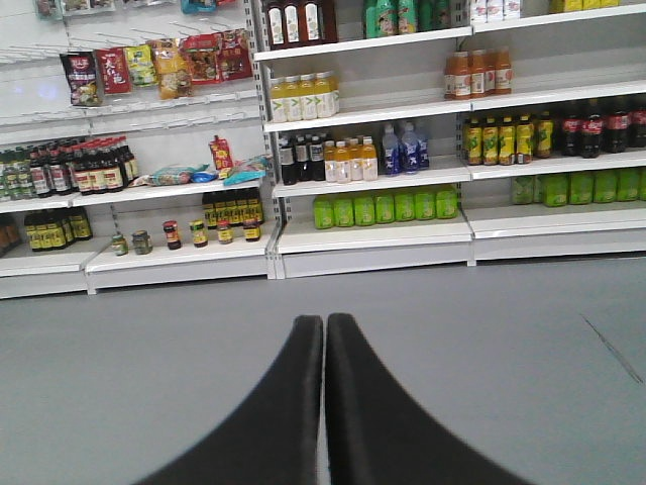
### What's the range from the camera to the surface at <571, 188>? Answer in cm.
around 229.6 centimetres

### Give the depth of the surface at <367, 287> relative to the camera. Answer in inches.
around 84.5 inches

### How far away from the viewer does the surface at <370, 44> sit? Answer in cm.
around 200.8 centimetres

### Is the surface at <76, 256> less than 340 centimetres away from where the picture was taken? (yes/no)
yes

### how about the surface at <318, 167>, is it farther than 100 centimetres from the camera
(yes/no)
yes

